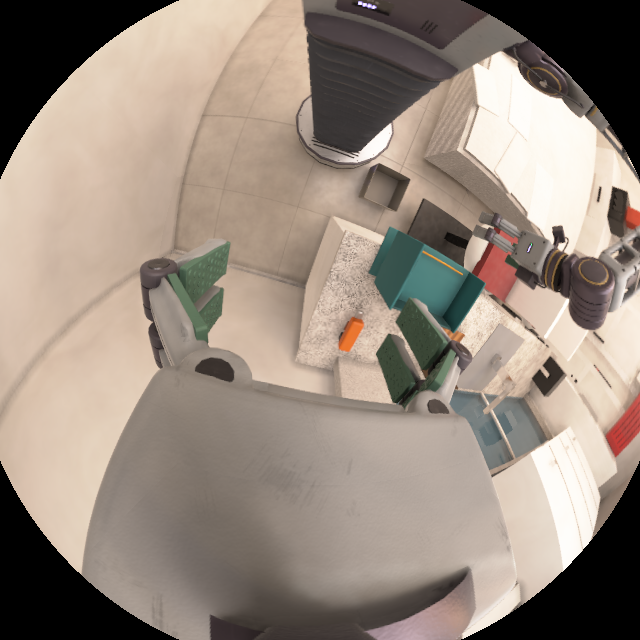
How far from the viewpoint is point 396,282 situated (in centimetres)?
51.5

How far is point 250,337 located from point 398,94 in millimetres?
1115

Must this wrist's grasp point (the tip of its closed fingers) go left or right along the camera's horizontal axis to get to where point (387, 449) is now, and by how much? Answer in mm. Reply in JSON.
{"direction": "right", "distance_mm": 17}

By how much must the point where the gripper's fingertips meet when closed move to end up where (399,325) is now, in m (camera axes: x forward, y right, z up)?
(0.002, 0.056, -0.013)

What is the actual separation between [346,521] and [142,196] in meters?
1.602

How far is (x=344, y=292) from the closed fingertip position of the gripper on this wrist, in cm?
67.5

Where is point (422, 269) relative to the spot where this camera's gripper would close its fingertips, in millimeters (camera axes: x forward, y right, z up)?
(416, 299, 136)

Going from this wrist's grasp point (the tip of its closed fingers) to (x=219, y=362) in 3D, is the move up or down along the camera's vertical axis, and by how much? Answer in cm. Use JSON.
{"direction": "down", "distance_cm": 1.8}

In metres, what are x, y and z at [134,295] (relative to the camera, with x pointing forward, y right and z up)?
(0.903, -1.101, 0.145)

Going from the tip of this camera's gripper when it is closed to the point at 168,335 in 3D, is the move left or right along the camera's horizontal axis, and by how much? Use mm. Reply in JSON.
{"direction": "left", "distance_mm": 36}

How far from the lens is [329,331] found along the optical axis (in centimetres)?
89.0

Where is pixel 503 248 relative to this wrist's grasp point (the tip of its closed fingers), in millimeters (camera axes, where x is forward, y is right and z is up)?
(109, 305, 108)

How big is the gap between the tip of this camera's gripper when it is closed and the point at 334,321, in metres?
0.737

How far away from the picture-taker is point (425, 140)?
40.61 inches

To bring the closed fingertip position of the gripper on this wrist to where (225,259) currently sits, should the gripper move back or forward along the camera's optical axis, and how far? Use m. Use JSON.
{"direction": "back", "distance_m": 0.024}

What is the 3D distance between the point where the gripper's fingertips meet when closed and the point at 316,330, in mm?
760

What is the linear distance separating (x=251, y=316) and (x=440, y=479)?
1.211m

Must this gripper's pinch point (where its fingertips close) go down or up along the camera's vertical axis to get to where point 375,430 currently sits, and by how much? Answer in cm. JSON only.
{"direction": "down", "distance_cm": 3.1}

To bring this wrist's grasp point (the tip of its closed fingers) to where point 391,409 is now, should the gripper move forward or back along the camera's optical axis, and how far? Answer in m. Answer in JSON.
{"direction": "back", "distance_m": 0.080}

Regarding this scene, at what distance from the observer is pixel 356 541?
0.68 inches
